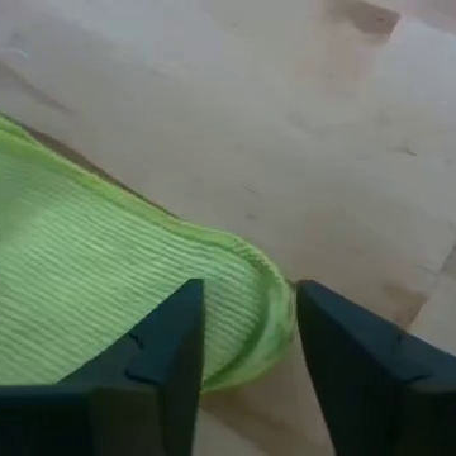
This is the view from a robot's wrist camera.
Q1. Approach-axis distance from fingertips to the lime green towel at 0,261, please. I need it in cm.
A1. Around 2.4 cm.

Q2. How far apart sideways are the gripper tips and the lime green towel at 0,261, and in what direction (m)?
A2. Left by 0.082 m.

